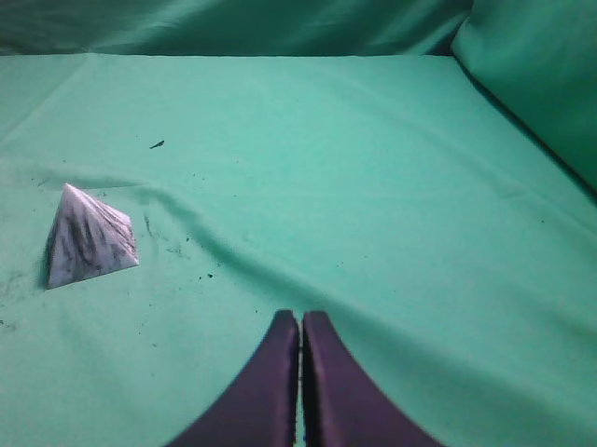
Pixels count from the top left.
(1) Roughly how far is the spot at <173, 237> from the spot at <204, 129> in the actual scene, in centimetres? Roughly is fine.
Solution: 17 centimeters
(2) Roughly how far is the spot at <437, 219> from the spot at <163, 182> in the actual scene, in centimetres? Roughly is fine.
Solution: 23 centimeters
(3) Roughly how far is the spot at <459, 160> from the spot at <70, 255> in the actual scene, in centimetres? Roughly is fine.
Solution: 34 centimeters
(4) Tell me how far into the scene the spot at <70, 255> sits, measured from the camera. Answer in centimetres. Roughly is fine.
Solution: 30 centimeters
(5) I need to know: is the spot at <437, 219> nearer the camera than the spot at <404, 111> is?
Solution: Yep
(6) Is the spot at <163, 182> more remote from the camera than the spot at <204, 129>?
Solution: Nope
(7) Does the spot at <459, 160> sit beyond the 73 centimeters mark from the camera?
Solution: Nope
